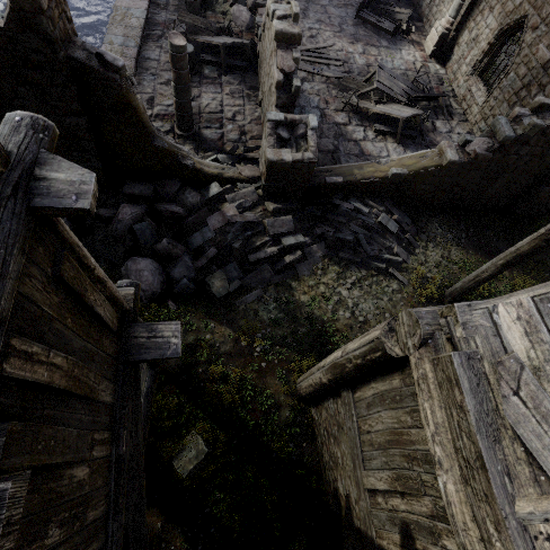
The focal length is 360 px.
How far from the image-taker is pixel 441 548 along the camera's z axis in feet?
13.3

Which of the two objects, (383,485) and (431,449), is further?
(383,485)

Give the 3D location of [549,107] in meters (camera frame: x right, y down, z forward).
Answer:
(7.85, -4.80, 9.40)

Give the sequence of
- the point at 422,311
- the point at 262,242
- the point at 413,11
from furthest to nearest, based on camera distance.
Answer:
the point at 413,11 → the point at 262,242 → the point at 422,311

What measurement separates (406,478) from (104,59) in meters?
9.18

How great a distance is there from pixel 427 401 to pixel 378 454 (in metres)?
1.87

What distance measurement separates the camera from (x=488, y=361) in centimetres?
372

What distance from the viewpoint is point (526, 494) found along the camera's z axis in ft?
10.6

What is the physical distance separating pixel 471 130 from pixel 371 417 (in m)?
14.9

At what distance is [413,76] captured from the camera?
643 inches

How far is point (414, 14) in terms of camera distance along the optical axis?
19139 mm

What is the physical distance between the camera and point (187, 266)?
9.79 metres

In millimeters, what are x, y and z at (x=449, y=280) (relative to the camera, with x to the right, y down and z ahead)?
(5687, 129, 11359)

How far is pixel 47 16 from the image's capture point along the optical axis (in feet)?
20.7

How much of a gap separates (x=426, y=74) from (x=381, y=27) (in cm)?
364

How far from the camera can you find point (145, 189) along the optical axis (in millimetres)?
10004

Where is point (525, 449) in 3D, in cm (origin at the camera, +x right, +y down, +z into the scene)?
(236, 162, 333)

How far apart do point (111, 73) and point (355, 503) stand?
31.1 feet

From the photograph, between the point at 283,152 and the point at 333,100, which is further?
the point at 333,100

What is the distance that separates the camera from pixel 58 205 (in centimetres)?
222

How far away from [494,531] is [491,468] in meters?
0.52

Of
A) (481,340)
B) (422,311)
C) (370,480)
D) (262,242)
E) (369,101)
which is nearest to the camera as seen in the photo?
(481,340)

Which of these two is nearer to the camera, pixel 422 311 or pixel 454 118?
pixel 422 311
